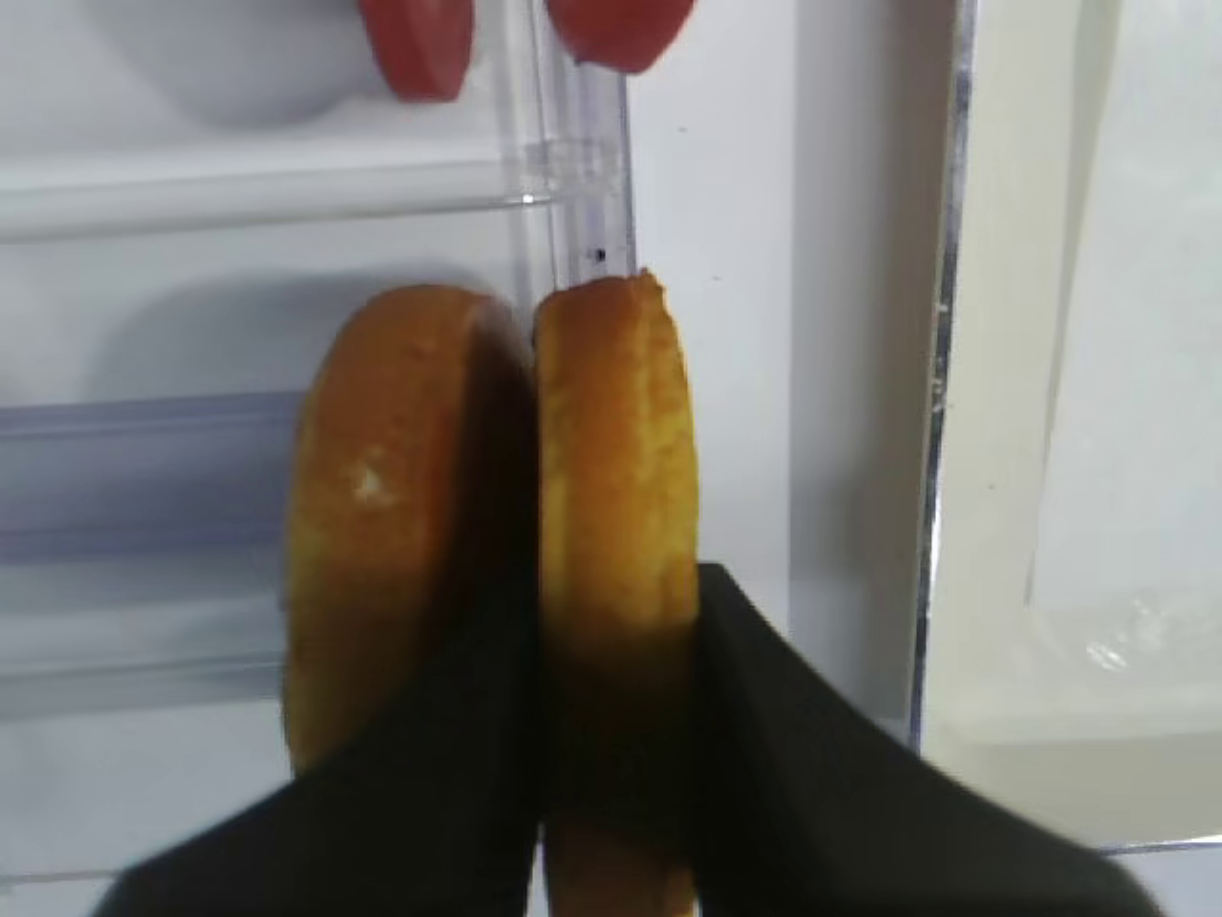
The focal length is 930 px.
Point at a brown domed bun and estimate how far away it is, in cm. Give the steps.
Location: (621, 501)
Endpoints: (542, 597), (698, 594)
Size in pixels = sqrt((698 - 542)^2 + (597 - 594)^2) = 156 px
Real size ≈ 1.7 cm
Depth = focal length * real size / size in pixels = 930 * 1.7 / 156 = 10.1 cm
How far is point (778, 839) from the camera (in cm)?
6.1
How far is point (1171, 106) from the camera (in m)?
0.17
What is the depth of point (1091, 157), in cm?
17.9
